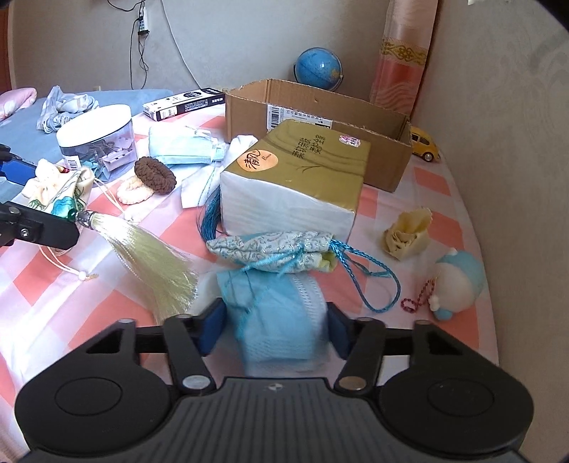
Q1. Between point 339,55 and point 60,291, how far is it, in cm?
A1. roughly 131.1 centimetres

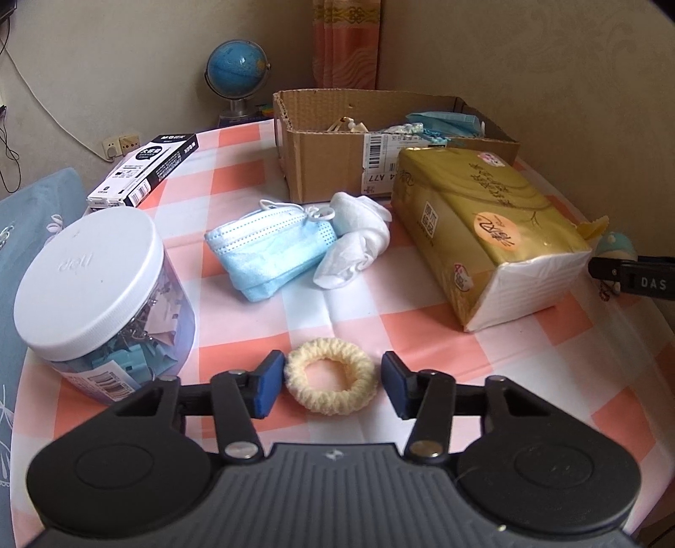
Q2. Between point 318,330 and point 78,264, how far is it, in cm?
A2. roughly 14.0 centimetres

